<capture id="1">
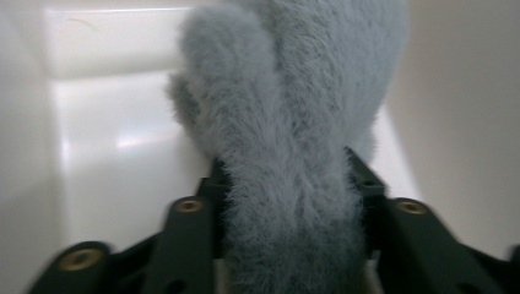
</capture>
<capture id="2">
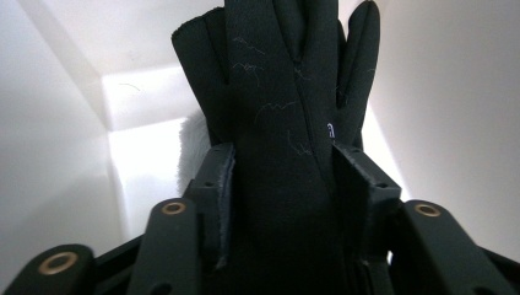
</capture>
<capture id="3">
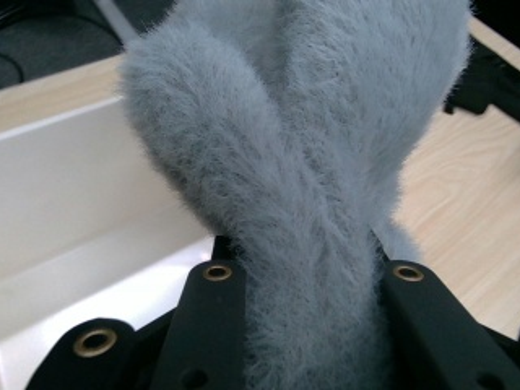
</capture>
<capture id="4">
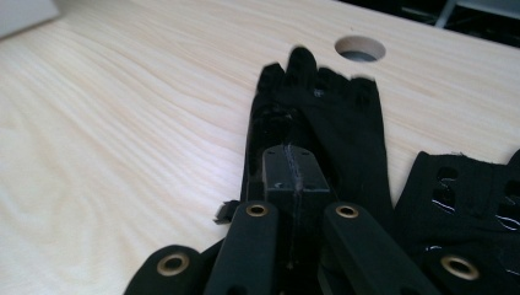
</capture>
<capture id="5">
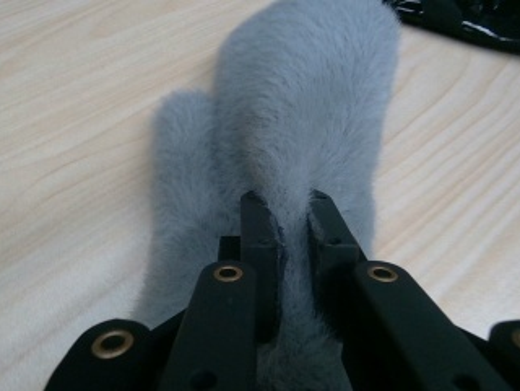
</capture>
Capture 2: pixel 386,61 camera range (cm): 21
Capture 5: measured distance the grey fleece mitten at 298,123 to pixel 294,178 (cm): 2
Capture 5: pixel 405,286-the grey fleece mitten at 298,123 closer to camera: pixel 405,286
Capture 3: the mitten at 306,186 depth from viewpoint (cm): 8
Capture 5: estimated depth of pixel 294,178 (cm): 10
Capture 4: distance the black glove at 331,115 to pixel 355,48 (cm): 13
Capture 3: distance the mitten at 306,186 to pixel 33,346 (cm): 29
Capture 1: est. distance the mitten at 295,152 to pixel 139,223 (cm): 10
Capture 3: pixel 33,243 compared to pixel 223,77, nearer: pixel 223,77
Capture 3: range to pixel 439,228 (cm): 38
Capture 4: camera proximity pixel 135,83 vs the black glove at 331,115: black glove at 331,115
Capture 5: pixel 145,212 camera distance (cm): 14
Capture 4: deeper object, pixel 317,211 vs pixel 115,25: pixel 115,25
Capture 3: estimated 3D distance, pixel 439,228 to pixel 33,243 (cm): 38
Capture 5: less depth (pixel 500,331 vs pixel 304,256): pixel 500,331
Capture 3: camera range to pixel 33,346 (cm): 27
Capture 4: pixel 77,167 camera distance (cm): 18
